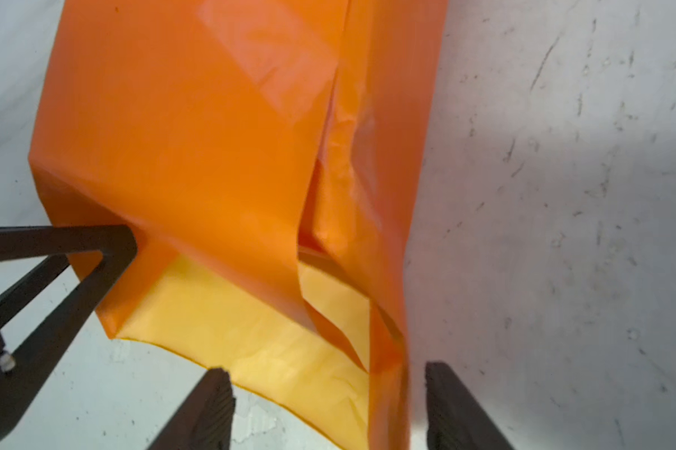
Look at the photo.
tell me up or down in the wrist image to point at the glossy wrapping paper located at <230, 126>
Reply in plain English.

Needs to go up.

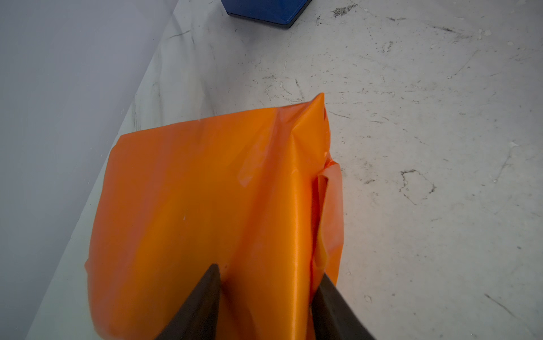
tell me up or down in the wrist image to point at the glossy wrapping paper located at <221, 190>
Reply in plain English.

Needs to go up.

